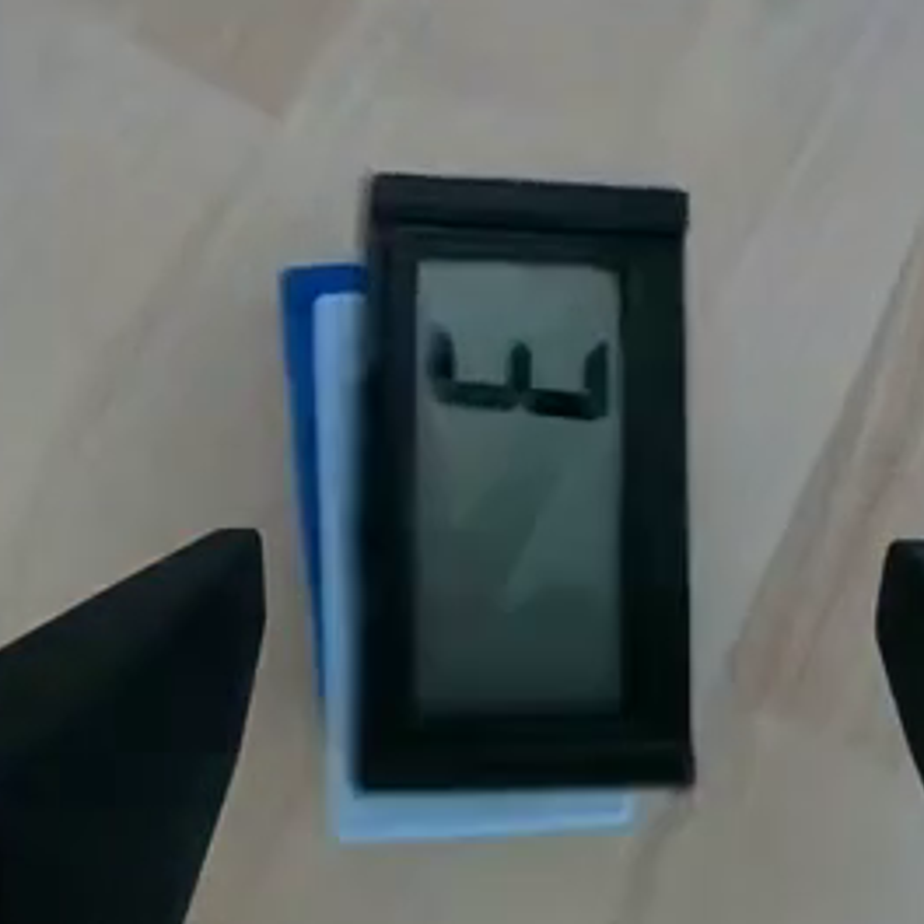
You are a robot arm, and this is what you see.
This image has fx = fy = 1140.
[request] Give an estimate of the overall length of the grey screen. [m]
[reply] Roughly 0.047 m.
[request] Teleop here, how wide is the grey screen so I can set the jaws? [m]
[reply] Roughly 0.022 m.
[request] Can you tell how far the grey screen is from the camera? [m]
[reply] Roughly 0.120 m.
